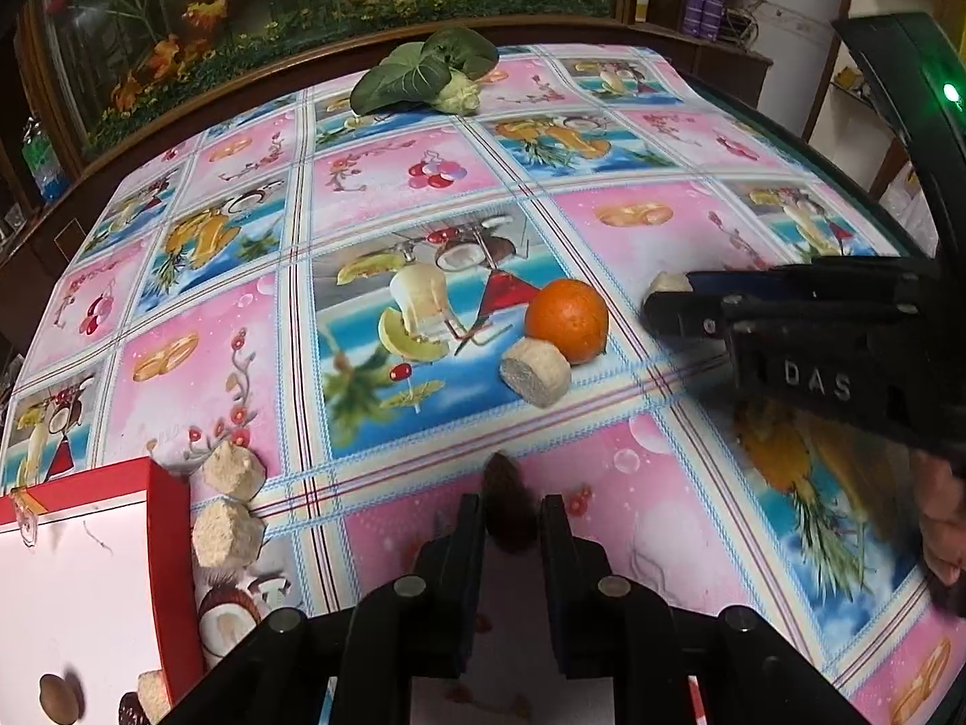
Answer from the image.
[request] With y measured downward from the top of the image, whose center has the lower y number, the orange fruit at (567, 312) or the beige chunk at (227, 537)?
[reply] The orange fruit
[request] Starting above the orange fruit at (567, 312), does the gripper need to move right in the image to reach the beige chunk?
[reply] No
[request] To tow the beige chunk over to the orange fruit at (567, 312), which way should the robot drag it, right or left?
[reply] Right
